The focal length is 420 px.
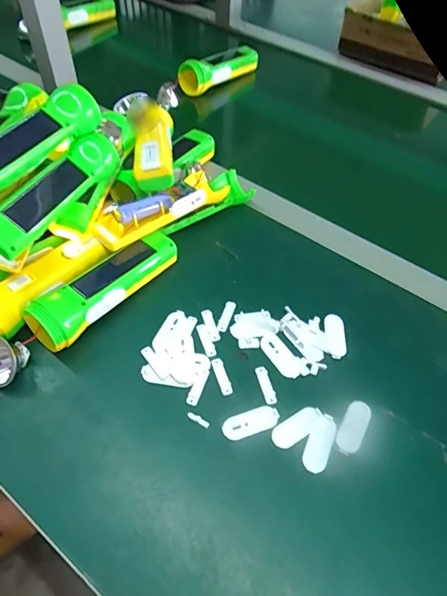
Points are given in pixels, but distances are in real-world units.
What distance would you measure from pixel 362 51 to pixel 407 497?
85.2cm

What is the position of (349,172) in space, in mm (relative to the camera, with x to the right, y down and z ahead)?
(299, -297, 998)

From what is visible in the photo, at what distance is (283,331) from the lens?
0.422 meters

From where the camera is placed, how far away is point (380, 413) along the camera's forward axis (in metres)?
0.377

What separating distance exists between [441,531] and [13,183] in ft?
1.522

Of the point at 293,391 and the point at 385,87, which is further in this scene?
the point at 385,87

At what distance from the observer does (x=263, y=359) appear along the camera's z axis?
407mm

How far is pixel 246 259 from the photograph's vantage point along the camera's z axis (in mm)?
490

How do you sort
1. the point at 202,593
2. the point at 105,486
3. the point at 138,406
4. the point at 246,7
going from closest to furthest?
the point at 202,593
the point at 105,486
the point at 138,406
the point at 246,7

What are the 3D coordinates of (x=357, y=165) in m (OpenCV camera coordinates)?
(0.311, -0.308, 0.981)

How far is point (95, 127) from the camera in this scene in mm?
445

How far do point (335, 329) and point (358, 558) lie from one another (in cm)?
20.0

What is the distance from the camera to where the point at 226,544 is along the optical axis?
0.314 metres

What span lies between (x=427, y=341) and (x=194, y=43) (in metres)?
1.073

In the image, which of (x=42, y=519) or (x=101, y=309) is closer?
(x=42, y=519)

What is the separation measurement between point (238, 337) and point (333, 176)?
2.394 feet

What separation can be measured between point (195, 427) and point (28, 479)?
139 mm

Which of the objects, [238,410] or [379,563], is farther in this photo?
[238,410]

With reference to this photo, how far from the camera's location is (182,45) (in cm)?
114.5

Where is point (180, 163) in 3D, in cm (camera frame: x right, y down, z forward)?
(-5.5, -17.2, 54.2)

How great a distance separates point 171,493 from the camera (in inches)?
13.16

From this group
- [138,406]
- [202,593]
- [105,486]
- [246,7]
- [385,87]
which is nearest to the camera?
[202,593]

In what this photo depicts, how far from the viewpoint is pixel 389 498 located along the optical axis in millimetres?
334
